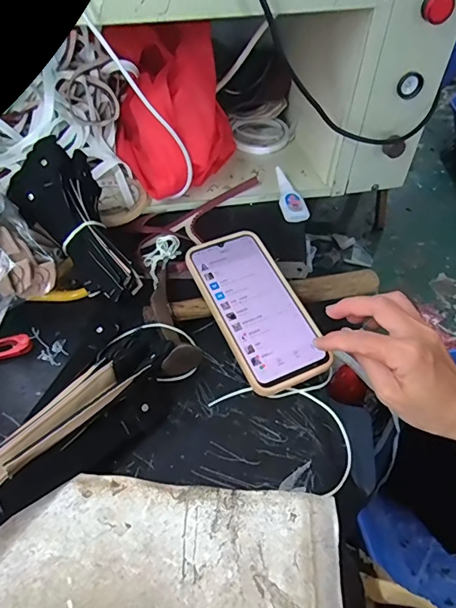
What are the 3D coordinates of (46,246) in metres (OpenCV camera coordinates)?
(-0.170, -0.054, 0.423)

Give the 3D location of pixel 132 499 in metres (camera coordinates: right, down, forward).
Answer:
(-0.062, 0.128, 0.293)

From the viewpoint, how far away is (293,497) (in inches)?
11.72

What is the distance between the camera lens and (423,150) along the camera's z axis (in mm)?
2215

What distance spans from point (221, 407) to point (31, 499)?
0.15 m

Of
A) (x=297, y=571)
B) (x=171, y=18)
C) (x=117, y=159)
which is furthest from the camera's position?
(x=117, y=159)

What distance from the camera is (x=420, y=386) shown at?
0.32 m

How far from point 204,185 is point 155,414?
0.33 m

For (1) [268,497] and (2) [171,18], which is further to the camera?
(2) [171,18]

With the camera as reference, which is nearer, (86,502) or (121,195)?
(86,502)

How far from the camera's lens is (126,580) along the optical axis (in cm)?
26.1

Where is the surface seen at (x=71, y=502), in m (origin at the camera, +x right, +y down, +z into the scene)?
(-0.101, 0.128, 0.290)

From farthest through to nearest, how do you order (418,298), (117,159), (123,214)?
1. (418,298)
2. (117,159)
3. (123,214)

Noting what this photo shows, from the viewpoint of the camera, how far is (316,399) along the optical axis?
37.7 cm

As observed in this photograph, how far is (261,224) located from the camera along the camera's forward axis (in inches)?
21.16

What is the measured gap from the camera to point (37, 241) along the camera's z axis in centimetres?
41.3

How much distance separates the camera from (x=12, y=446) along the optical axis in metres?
0.30

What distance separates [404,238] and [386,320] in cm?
146.7

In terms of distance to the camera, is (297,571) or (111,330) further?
(111,330)

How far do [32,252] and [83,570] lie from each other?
10.33 inches

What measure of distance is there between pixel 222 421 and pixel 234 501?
77mm

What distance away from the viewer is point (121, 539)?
0.28 meters

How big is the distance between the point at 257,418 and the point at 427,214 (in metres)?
1.67
